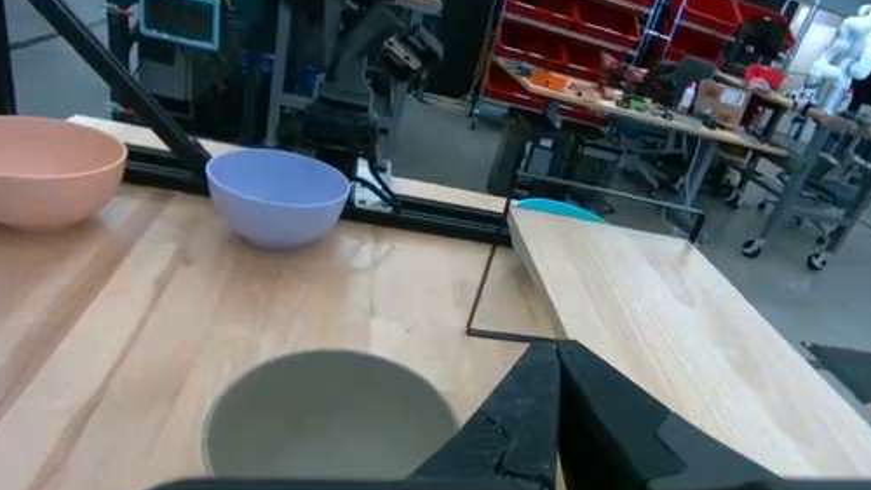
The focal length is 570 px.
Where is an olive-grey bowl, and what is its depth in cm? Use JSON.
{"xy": [326, 417], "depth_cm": 39.2}
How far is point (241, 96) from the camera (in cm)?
258.5
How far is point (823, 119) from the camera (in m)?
3.188
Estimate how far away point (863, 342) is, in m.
2.957
